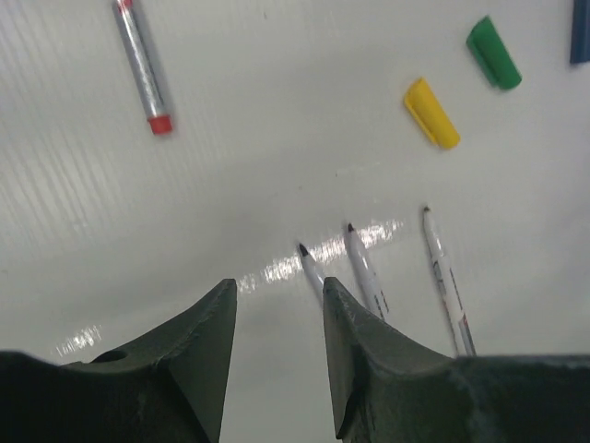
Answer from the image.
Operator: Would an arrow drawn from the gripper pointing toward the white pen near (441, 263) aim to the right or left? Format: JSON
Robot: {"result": "right"}
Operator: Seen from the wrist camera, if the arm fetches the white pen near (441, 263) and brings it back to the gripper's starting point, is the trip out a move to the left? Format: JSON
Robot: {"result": "no"}
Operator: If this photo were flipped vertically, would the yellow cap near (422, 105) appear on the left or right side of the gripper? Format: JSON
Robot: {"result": "right"}
